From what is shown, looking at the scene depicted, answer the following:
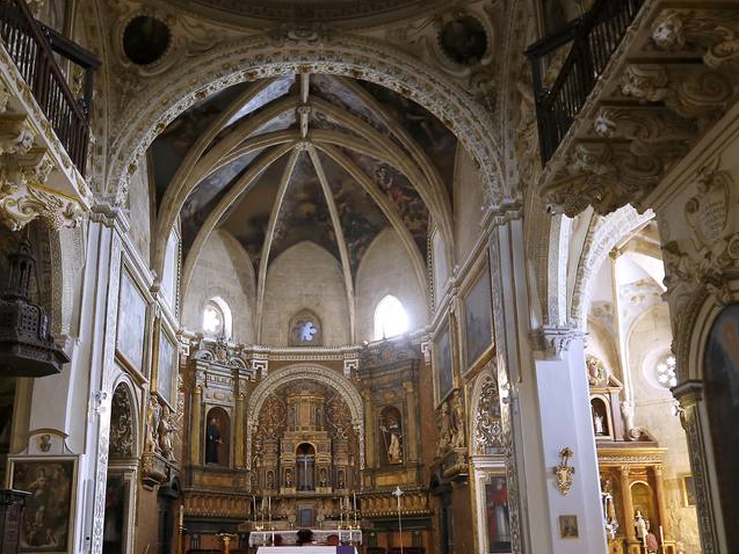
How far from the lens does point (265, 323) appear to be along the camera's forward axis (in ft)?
94.6

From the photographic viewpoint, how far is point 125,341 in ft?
56.6

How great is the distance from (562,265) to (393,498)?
44.8ft

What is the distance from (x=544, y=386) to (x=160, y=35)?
1073 cm

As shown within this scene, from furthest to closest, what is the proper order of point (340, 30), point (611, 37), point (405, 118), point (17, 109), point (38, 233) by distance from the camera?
point (405, 118) > point (340, 30) > point (38, 233) > point (611, 37) > point (17, 109)

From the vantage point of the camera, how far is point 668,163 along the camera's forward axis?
322 inches

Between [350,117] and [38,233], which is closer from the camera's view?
[38,233]

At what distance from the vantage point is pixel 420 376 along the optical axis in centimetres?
2616

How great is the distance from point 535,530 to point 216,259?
17.3 metres

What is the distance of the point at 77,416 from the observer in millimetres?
13636

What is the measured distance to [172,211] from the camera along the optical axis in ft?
67.7

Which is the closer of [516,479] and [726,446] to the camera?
[726,446]

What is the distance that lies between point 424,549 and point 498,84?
587 inches

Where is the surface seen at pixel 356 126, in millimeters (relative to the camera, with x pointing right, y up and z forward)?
(-406, 4062, 21764)

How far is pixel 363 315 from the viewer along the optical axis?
94.1ft

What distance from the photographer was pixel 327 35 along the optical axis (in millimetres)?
17361

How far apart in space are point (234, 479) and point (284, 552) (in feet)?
17.1

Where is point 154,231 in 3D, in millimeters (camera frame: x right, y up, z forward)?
(-5731, 1194, 20639)

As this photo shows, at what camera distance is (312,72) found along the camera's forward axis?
17.6m

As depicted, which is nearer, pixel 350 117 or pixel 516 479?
pixel 516 479

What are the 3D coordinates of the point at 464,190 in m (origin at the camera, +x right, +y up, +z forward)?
(2.31, 2.11, 19.94)

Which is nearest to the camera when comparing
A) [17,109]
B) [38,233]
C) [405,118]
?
[17,109]

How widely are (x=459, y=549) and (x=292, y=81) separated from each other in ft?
43.6
